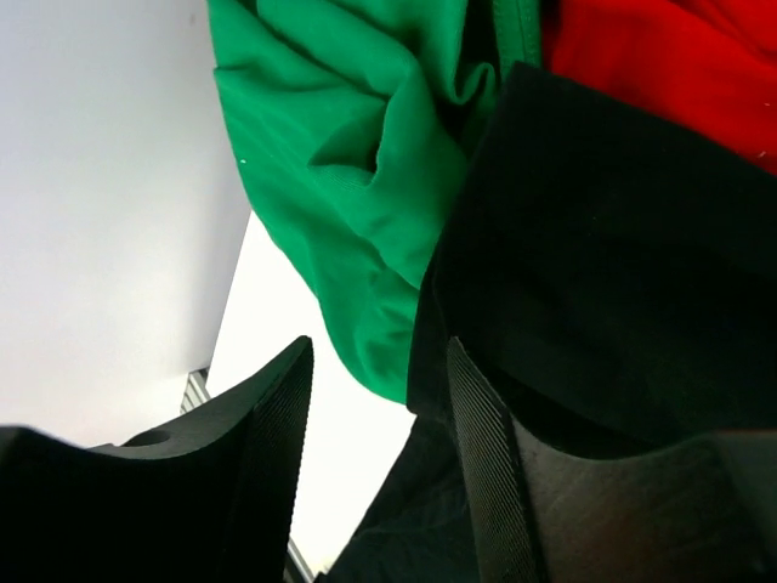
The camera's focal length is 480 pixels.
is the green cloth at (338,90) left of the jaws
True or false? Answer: True.
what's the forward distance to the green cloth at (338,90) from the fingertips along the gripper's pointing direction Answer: Something like 9 centimeters.
